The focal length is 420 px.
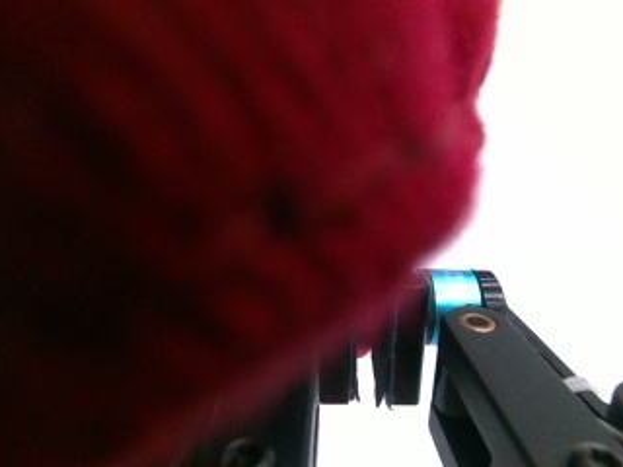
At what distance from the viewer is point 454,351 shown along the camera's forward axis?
0.212ft

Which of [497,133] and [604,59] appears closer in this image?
[497,133]

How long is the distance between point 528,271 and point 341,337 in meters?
0.22

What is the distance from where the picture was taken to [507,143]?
35.0 centimetres

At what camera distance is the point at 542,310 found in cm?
23.8

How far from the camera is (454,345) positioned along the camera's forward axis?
6.5cm

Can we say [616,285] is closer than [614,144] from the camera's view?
Yes

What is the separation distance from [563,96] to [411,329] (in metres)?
0.40

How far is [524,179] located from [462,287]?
276 mm

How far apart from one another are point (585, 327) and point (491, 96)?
25.3 cm

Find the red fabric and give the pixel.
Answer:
[195,195]

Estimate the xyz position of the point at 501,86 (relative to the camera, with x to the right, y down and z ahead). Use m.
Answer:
(0.186, -0.144, 0.410)

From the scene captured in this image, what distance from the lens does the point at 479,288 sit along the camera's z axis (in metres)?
0.08

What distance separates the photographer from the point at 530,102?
0.39m

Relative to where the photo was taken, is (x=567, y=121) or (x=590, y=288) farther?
(x=567, y=121)

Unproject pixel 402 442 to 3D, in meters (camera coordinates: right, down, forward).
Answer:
(0.043, 0.100, 0.200)

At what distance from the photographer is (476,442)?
0.07 m

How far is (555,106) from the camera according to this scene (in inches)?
14.84
